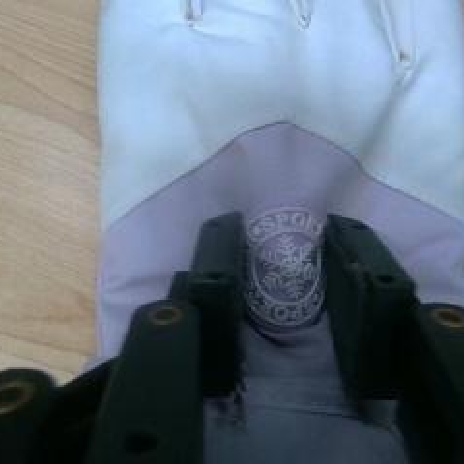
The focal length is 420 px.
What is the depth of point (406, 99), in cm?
9.8
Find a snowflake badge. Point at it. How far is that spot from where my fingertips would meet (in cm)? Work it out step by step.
Where the fingertips would meet: pixel (274, 256), depth ≈ 11.2 cm
Snowflake badge: pixel (283, 232), depth ≈ 9.5 cm
Ahead = object depth - fingertip depth = 9.5 - 11.2 = -1.7 cm
Right of the fingertips ≈ 0.1 cm
Down from the fingertips ≈ -0.6 cm
Total distance = sqrt(ahead^2 + right^2 + down^2) = sqrt((-1.7)^2 + 0.1^2 + (-0.6)^2) = 1.8 cm
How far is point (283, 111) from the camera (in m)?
0.09
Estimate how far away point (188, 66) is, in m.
0.09
